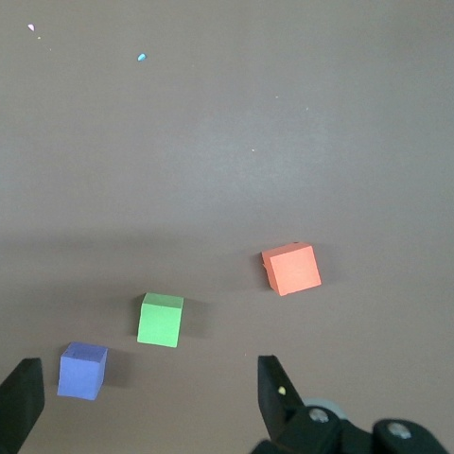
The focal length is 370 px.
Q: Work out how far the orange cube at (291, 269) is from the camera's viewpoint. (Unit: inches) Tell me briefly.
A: From the lens, the orange cube at (291, 269) is about 20.3 inches away.
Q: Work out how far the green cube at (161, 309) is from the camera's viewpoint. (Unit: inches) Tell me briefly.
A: From the lens, the green cube at (161, 309) is about 20.9 inches away.
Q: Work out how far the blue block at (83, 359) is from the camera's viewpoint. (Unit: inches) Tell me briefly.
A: From the lens, the blue block at (83, 359) is about 21.4 inches away.
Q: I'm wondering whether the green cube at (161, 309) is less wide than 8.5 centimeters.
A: Yep.
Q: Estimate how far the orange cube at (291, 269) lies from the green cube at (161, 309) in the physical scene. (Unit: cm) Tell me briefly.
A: Going straight from the green cube at (161, 309) to the orange cube at (291, 269) covers 19.5 centimeters.
